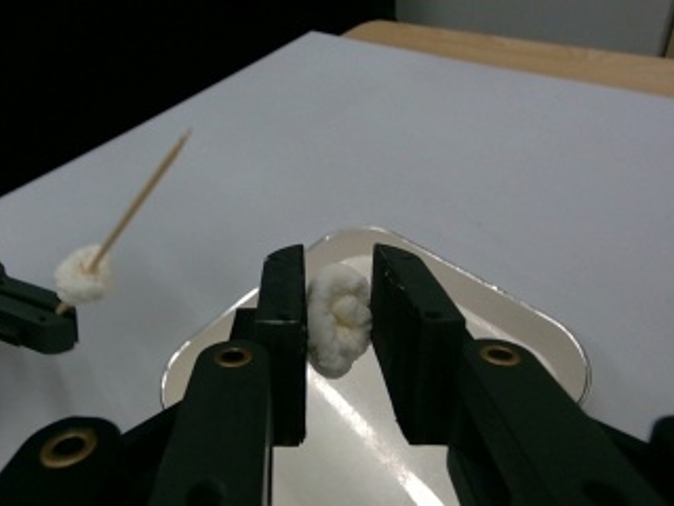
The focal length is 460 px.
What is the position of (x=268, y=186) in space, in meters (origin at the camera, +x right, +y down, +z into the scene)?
(-0.053, -0.051, 0.351)

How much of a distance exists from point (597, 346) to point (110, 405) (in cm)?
23.9

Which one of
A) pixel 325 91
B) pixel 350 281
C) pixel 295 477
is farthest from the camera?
pixel 325 91

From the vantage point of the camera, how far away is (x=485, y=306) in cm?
22.4

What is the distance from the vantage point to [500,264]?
9.96 inches

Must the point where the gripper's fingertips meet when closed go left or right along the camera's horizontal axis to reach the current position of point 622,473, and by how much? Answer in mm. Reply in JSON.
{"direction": "right", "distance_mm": 30}

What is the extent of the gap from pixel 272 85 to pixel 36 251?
0.287 metres

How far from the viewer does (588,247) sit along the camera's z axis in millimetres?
249

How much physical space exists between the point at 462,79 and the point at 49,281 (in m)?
0.375

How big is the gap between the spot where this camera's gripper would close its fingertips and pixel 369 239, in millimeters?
156

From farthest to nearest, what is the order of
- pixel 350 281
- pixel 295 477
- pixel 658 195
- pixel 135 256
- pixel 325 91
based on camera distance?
1. pixel 325 91
2. pixel 135 256
3. pixel 658 195
4. pixel 295 477
5. pixel 350 281

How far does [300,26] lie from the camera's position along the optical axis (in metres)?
1.272

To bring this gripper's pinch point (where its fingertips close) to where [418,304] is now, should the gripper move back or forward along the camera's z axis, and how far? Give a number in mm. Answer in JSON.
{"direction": "back", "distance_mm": 34}

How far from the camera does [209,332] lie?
236 mm

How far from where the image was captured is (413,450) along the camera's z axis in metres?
0.189

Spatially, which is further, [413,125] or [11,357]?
[413,125]

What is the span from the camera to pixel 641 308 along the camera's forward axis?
0.718 ft

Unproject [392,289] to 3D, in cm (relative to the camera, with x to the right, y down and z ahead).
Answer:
(1.0, 0.7, 8.9)

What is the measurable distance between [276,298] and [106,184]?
39.0cm

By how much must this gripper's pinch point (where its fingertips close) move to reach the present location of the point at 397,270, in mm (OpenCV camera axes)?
(12, -3, -22)

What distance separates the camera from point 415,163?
1.096ft

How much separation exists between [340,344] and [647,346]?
176 millimetres

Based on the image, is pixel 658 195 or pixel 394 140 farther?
pixel 394 140

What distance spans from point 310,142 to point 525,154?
166 mm

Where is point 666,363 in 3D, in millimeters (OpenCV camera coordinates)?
(135, 46, 199)

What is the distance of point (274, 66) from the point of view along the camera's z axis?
1.738 feet

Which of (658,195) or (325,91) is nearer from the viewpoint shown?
(658,195)
